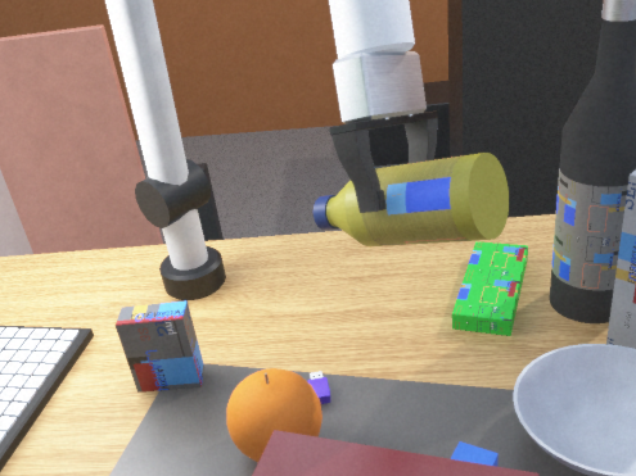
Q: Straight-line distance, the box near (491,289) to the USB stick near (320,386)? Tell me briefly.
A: They're about 213 millimeters apart.
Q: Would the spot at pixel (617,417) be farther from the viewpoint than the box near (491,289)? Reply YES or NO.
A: NO
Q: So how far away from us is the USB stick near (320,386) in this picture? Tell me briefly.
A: It's 661 millimeters away.
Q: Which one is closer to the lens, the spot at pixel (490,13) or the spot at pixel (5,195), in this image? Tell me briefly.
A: The spot at pixel (490,13), I think.
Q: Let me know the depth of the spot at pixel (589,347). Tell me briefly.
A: That's 628 millimeters.
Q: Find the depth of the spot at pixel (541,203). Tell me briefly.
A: The depth is 2273 millimeters.
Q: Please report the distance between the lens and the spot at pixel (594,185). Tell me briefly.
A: 642 millimeters.
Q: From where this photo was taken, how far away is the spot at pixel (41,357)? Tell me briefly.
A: 737 millimeters or so.
